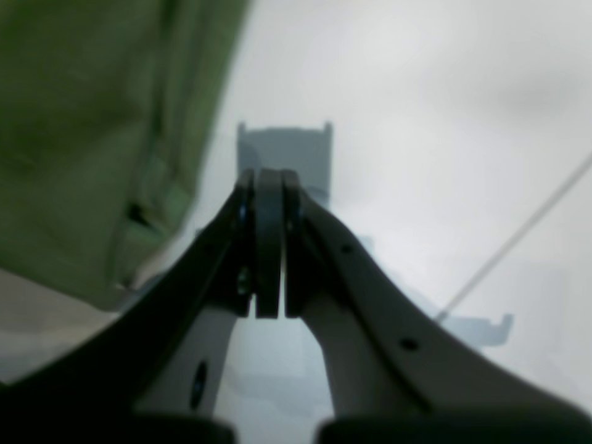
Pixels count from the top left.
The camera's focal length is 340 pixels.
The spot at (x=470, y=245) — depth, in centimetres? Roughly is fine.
The spot at (x=470, y=245) sits about 13 centimetres away.

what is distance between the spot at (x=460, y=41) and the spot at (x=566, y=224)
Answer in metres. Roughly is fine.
Roughly 0.07 metres in a straight line.

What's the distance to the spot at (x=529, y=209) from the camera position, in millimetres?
It's 123 millimetres away.

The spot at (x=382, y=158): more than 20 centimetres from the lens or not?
No.

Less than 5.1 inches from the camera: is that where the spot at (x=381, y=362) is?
Yes.

